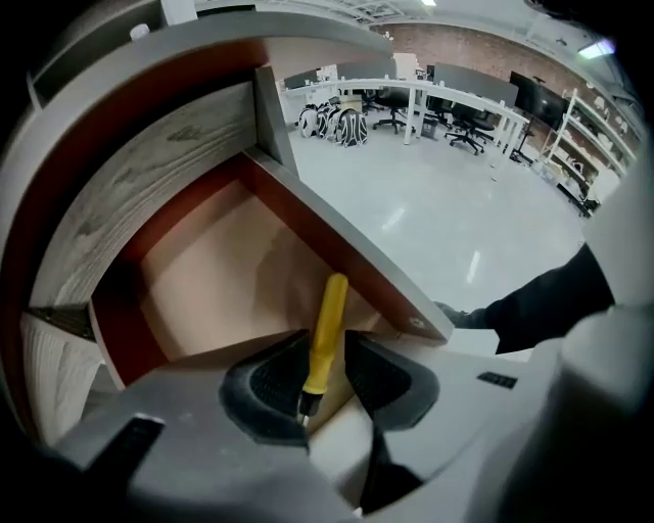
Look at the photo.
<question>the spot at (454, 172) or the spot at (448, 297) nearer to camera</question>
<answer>The spot at (448, 297)</answer>
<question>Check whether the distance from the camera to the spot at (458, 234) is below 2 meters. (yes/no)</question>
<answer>Yes</answer>
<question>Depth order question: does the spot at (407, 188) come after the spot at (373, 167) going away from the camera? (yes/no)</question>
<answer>No</answer>
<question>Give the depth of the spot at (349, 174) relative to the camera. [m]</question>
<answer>Approx. 1.32 meters</answer>
